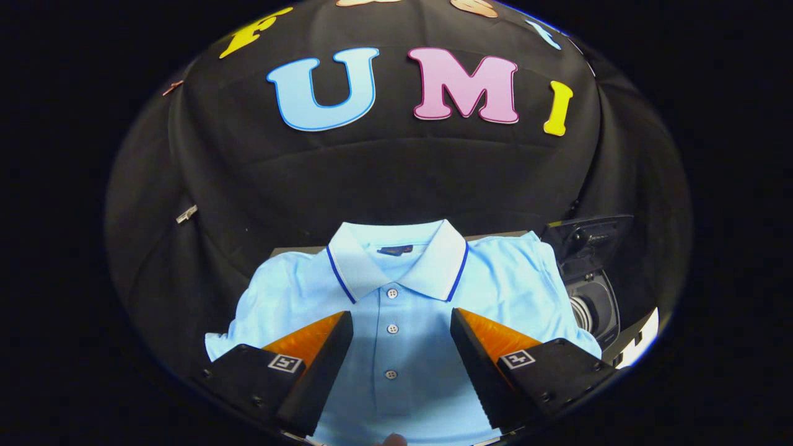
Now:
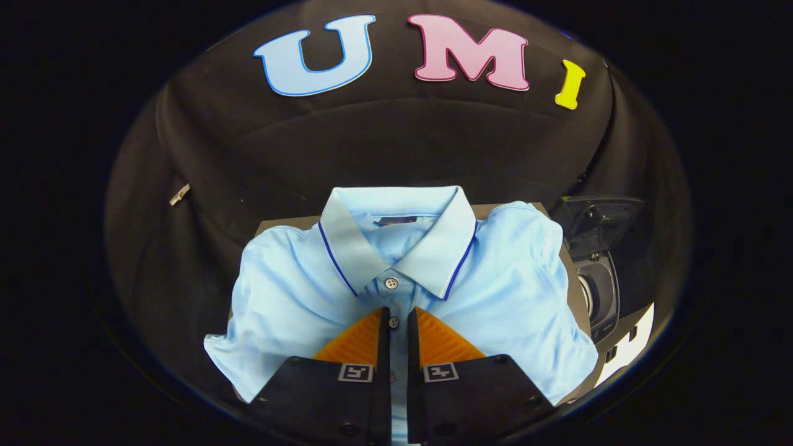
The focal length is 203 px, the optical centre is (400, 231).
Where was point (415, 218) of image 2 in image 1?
[411, 246]
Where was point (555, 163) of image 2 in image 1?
[547, 193]
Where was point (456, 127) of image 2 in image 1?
[452, 165]
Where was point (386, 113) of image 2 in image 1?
[388, 152]
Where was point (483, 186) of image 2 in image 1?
[479, 221]
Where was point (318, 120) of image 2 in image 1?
[326, 157]
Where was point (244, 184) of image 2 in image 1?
[251, 213]
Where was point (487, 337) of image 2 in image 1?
hidden
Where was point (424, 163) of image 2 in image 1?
[423, 200]
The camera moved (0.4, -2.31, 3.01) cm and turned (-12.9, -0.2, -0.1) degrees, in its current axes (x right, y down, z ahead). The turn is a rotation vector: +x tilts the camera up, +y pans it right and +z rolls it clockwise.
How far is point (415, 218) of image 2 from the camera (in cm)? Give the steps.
Same point in image 1: (411, 246)
Lens distortion: small
With the camera's turn undone = (411, 246) rotated by (12.9, 0.2, 0.1) degrees = (412, 200)
Parallax in y = 200 − 218 = -18 px
Pixels from centre = 200 − 231 = -31 px
Depth = (focal length × move down − pixels from centre × move ahead) ÷ parallax = (203 × (-2.31) − (-31) × 3.01) ÷ (-18) = (-468.93 − (-93.31)) ÷ (-18) = -375.62 ÷ (-18) = 20.9 cm
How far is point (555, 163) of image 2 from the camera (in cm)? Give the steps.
Same point in image 1: (547, 193)
Lens distortion: too large to triangulate
Depth ≈ 64.9 cm
